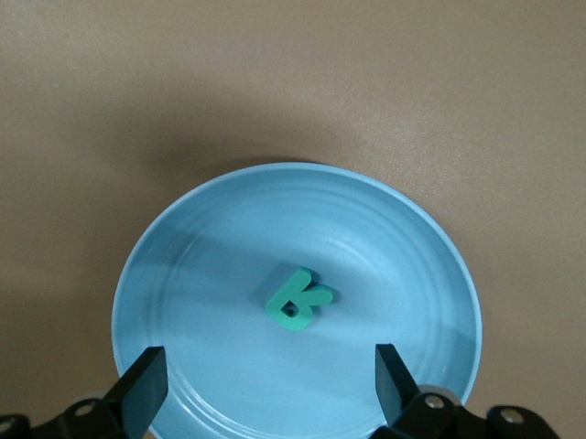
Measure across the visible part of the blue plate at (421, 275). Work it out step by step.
Actual size ≈ 18.8 cm
Edge pixels: (114, 300), (478, 300)
Size in pixels = 478 − 114 = 364 px
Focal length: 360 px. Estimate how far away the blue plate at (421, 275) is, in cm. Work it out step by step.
Depth = focal length × actual size / size in pixels = 360 × 18.8 / 364 = 18.6 cm
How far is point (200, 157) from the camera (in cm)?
19.4
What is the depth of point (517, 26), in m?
0.177
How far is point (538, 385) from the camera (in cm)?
21.6
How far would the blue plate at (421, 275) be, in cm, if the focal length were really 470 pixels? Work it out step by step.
Depth = focal length × actual size / size in pixels = 470 × 18.8 / 364 = 24.3 cm
